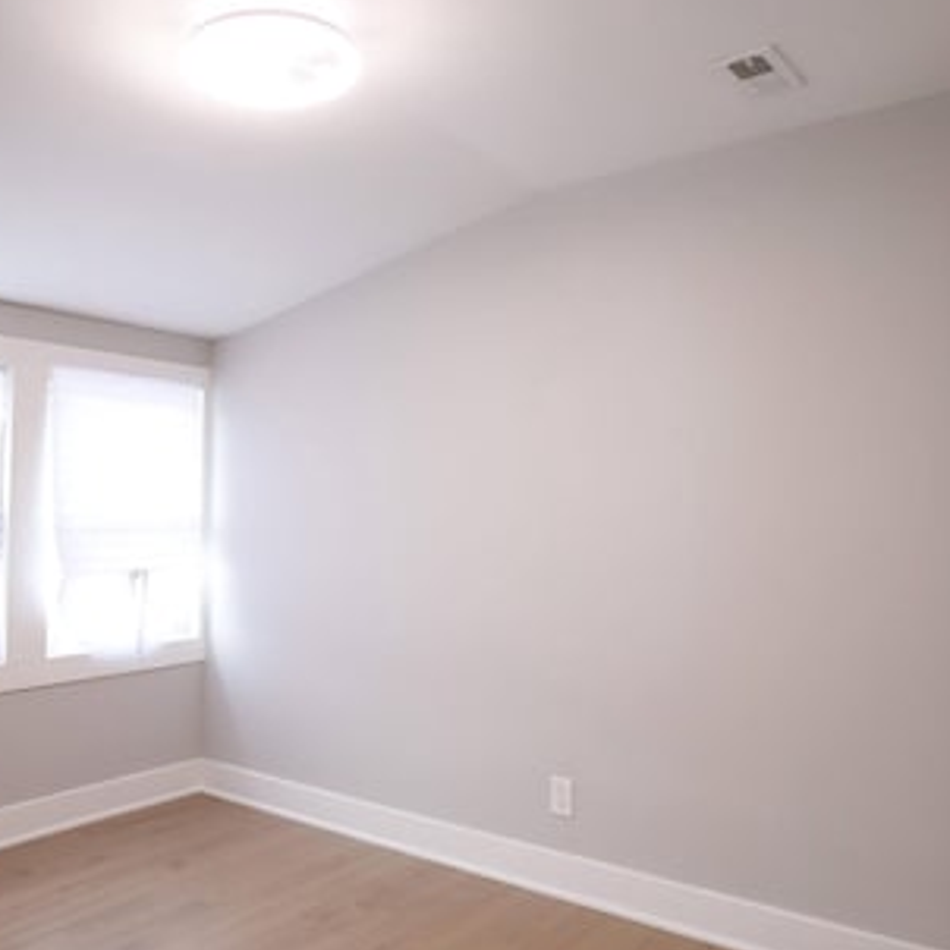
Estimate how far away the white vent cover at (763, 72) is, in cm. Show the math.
Endpoints: (729, 78), (793, 65)
Physical size ≈ 18.4 cm
Apparent size = √((793 − 729)² + (78 − 65)²) = 65 px
Focal length ≈ 890 px
Depth = focal length × physical size / apparent size = 890 × 18.4 / 65 = 251.9 cm
